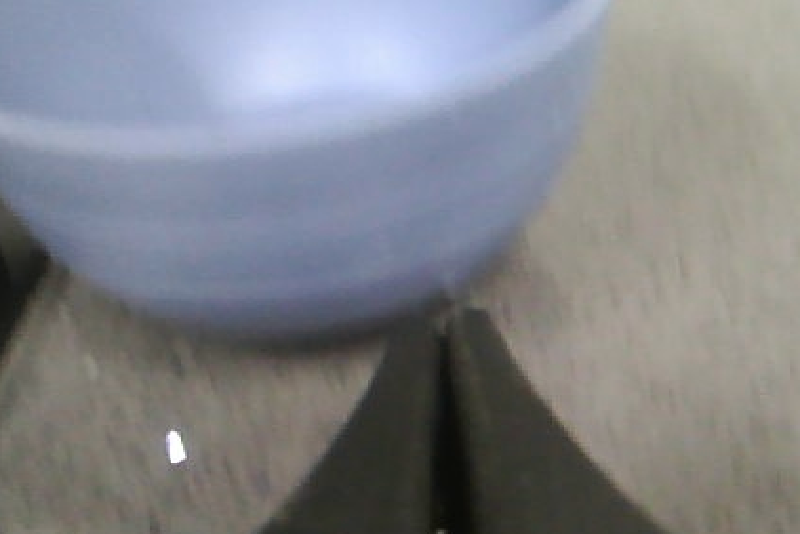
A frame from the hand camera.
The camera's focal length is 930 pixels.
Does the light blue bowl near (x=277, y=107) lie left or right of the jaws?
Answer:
left
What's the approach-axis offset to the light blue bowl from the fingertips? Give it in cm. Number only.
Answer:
16.1
